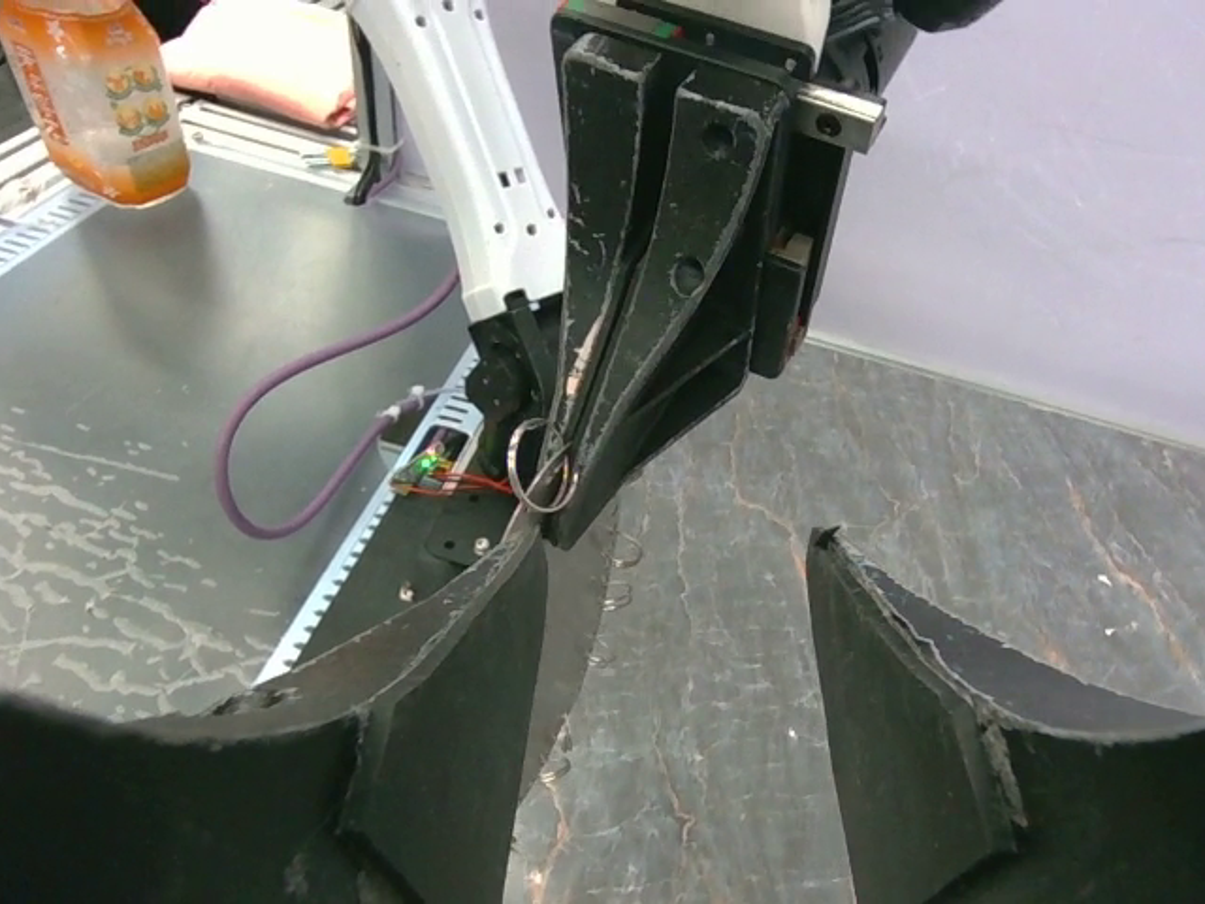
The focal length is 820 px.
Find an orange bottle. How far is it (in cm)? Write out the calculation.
Location: (89, 95)
Edge pixels: (31, 116), (167, 76)
Size in the image = √((167 − 31)² + (116 − 76)²) = 142 px
Real size ≈ 10.5 cm
Depth = focal length × real size ÷ size in the image = 820 × 10.5 ÷ 142 = 60.6 cm
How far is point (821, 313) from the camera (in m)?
0.811
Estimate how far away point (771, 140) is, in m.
0.174
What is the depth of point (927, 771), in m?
0.078
